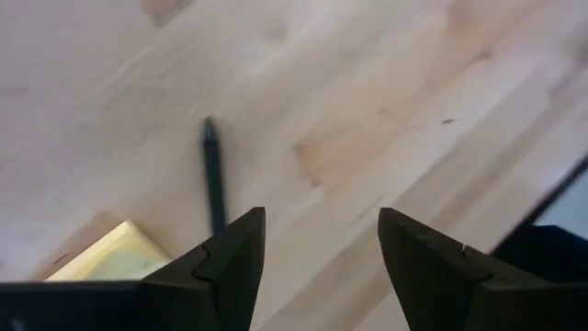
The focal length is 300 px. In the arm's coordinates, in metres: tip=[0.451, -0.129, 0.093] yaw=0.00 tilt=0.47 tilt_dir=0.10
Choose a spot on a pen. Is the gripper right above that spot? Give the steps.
Pen: pixel (213, 187)
Spot straight below the gripper: (259, 168)
Gap right in the image ≈ -0.026 m
Gap up in the image ≈ -0.006 m
Image right, in the arm's axes = (cos(yaw), sin(yaw)) = (cos(0.00), sin(0.00)) = (1.000, 0.000)
Image up, in the arm's axes = (-sin(yaw), cos(yaw)) = (0.000, 1.000)
Move = gap right × image right + gap up × image up = -0.026 × (1.000, 0.000) + (-0.006) × (0.000, 1.000) = (-0.026, -0.006) m
New position = tip + move = (0.451, -0.129) + (-0.026, -0.006) = (0.425, -0.135) m
Length of the move = √((-0.026)² + (-0.006)²) = 0.027 m
Lined up (within 0.02 m)? 0.027 ≥ 0.02, so no
